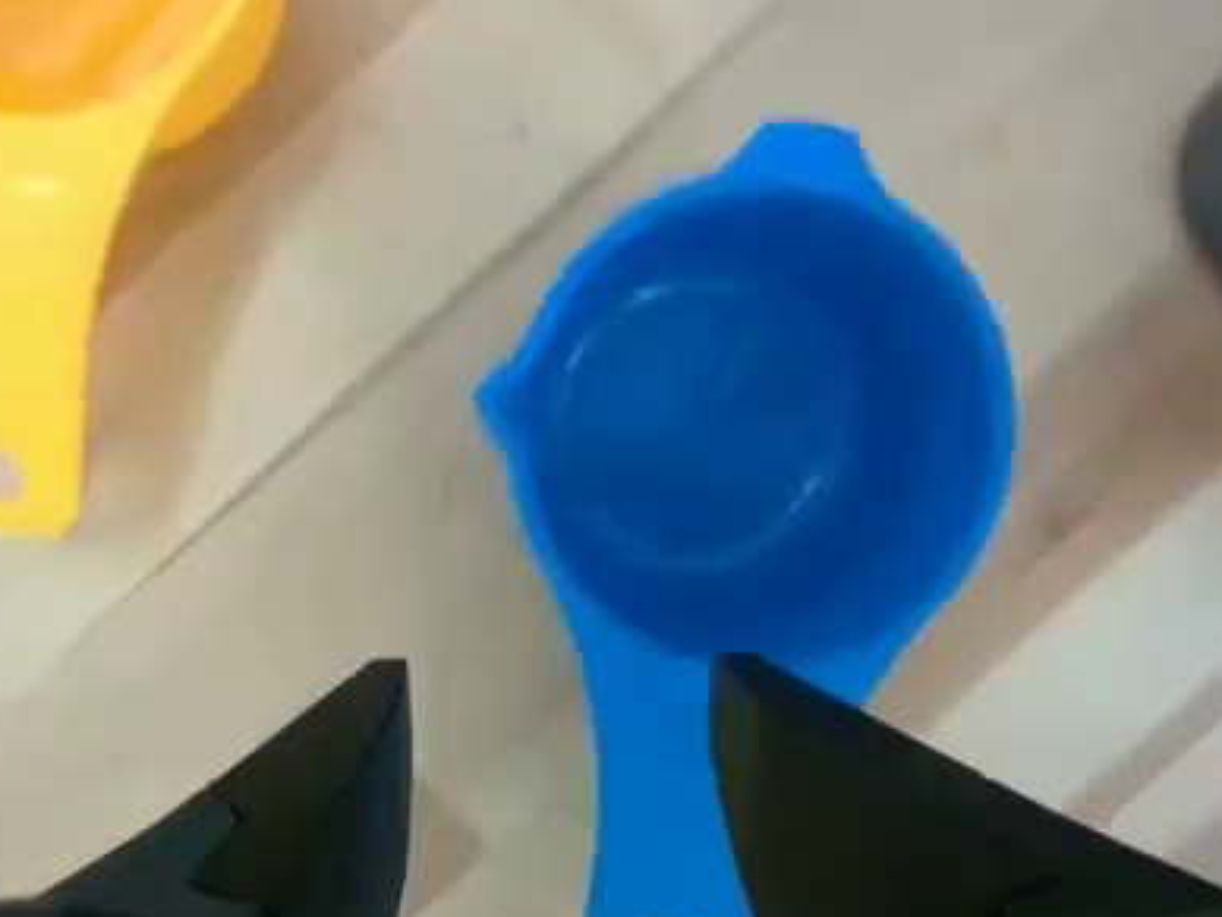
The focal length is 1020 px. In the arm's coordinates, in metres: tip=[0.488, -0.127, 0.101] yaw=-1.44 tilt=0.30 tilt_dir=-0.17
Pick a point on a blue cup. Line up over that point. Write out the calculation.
Blue cup: pixel (766, 420)
Going straight down, the gripper lands at: (474, 586)
Gap right in the picture: about 0.059 m
Gap up in the picture: about 0.034 m
Picture right, in the arm's axes = (cos(yaw), sin(yaw)) = (cos(-1.44), sin(-1.44)) = (0.130, -0.991)
Picture up, in the arm's axes = (-sin(yaw), cos(yaw)) = (0.991, 0.130)
Move = gap right * picture right + gap up * picture up = 0.059 * (0.130, -0.991) + 0.034 * (0.991, 0.130) = (0.041, -0.054) m
Target = tip + move = (0.488, -0.127) + (0.041, -0.054) = (0.529, -0.181) m
Distance to move = sqrt(0.041^2 + (-0.054)^2) = 0.068 m
Already lined up (within 0.02 m)? 0.068 >= 0.02, so no
